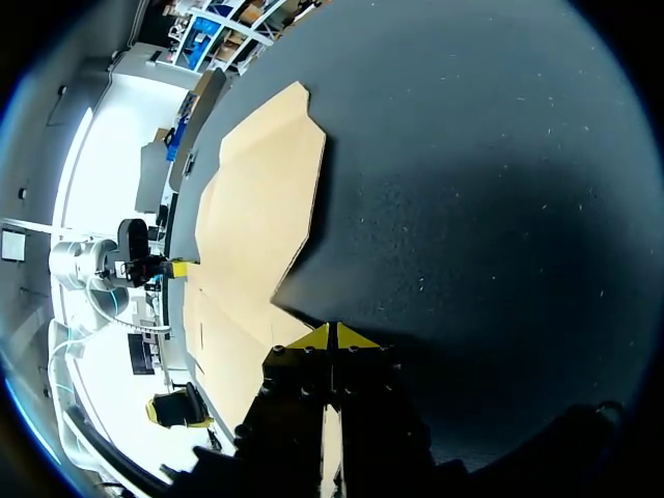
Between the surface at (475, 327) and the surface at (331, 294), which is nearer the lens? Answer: surface at (475, 327)
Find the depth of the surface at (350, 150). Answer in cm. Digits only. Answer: 10.9
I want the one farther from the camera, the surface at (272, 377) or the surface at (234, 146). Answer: surface at (234, 146)
